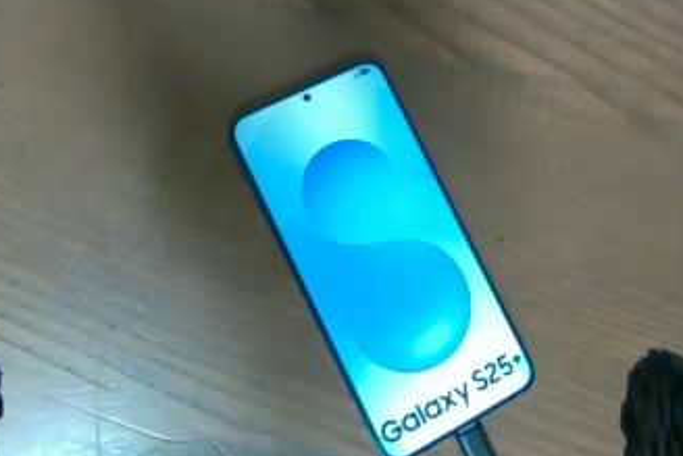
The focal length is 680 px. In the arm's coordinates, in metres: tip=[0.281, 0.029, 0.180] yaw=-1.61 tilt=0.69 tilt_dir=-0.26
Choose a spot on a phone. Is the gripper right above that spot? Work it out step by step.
Phone: at (425, 346)
Spot straight below the gripper: (222, 330)
Error right in the picture ≈ 0.083 m
Error up in the picture ≈ -0.007 m
Picture right, in the arm's axes = (cos(yaw), sin(yaw)) = (cos(-1.61), sin(-1.61)) = (-0.039, -0.999)
Picture up, in the arm's axes = (-sin(yaw), cos(yaw)) = (0.999, -0.039)
Move = error right * picture right + error up * picture up = 0.083 * (-0.039, -0.999) + (-0.007) * (0.999, -0.039) = (-0.010, -0.083) m
Target = tip + move = (0.281, 0.029) + (-0.010, -0.083) = (0.271, -0.054) m
Length of the move = sqrt((-0.010)^2 + (-0.083)^2) = 0.084 m
Lined up (within 0.02 m)? 0.084 >= 0.02, so no
